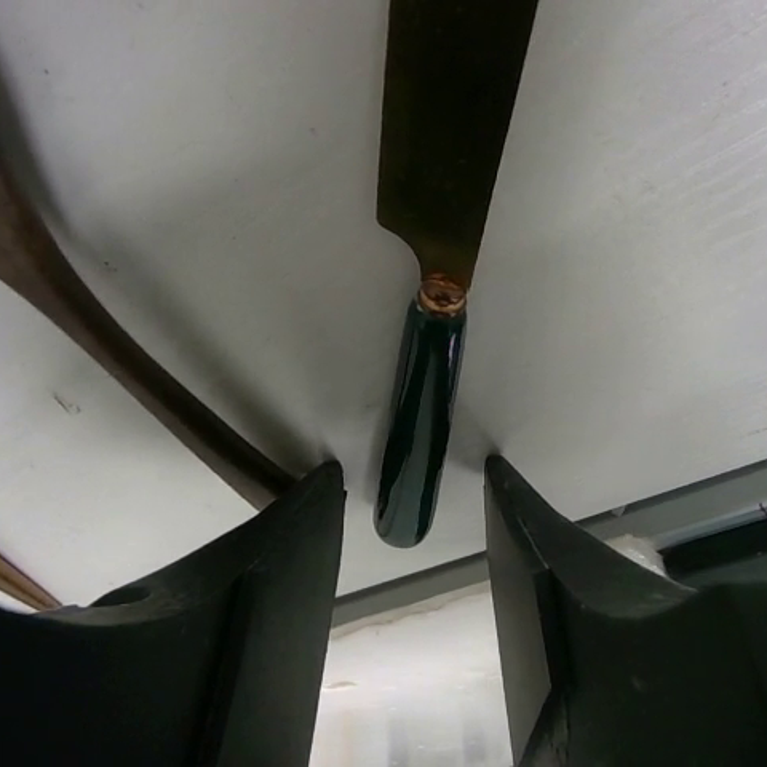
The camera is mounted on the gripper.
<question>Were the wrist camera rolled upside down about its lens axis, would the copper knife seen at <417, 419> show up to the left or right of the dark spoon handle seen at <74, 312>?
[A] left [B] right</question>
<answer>[A]</answer>
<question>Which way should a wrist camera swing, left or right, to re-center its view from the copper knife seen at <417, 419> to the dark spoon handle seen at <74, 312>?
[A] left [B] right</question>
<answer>[A]</answer>
